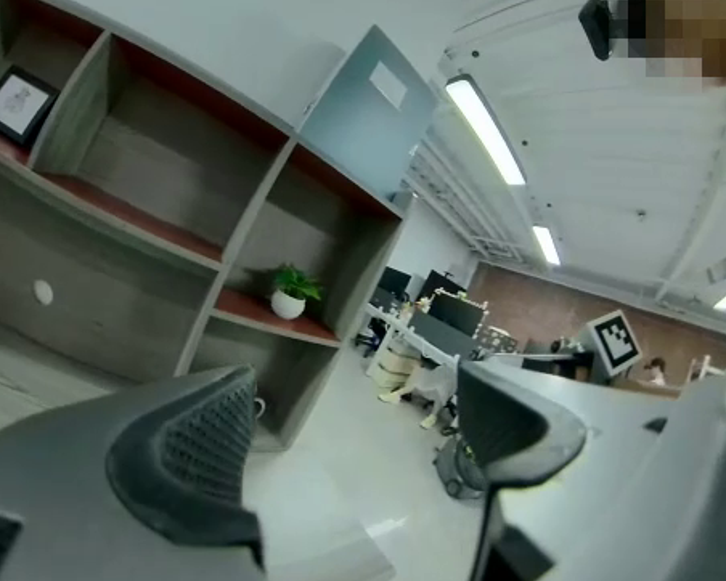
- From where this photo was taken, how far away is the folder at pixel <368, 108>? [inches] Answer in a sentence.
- The depth of the folder at pixel <368, 108> is 14.9 inches.
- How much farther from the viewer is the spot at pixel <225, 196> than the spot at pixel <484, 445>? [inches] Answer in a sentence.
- The additional distance from the camera to the spot at pixel <225, 196>, beyond the spot at pixel <484, 445>, is 12.3 inches.
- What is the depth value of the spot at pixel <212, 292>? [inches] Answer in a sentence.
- From where the picture was taken, the spot at pixel <212, 292> is about 12.5 inches away.
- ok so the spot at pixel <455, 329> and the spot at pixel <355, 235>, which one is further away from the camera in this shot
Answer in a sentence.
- From the camera's viewpoint, the farther of the spot at pixel <455, 329> and the spot at pixel <355, 235> is the spot at pixel <455, 329>.
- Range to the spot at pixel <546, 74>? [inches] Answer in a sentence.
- From the viewpoint of this photo, the spot at pixel <546, 74> is 42.1 inches away.
